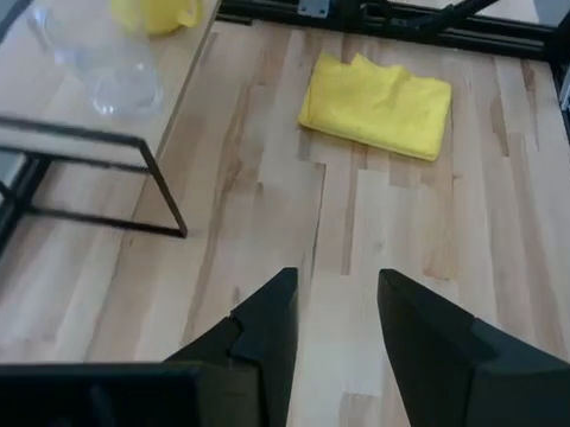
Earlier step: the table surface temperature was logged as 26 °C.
**Question:** Need the farther of the yellow cloth near [379, 106] and the spot at pixel [527, 189] from the camera.
**Answer:** The yellow cloth near [379, 106].

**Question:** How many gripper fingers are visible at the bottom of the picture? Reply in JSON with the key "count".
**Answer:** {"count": 2}

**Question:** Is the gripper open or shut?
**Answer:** Open

**Question:** Looking at this photo, what's the depth of the spot at pixel [228, 142] in cm? Roughly is fine.
**Answer:** Looks like 58 cm.

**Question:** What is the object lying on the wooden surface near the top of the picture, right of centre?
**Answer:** It is a yellow cloth.

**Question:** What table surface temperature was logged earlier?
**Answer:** 26 °C

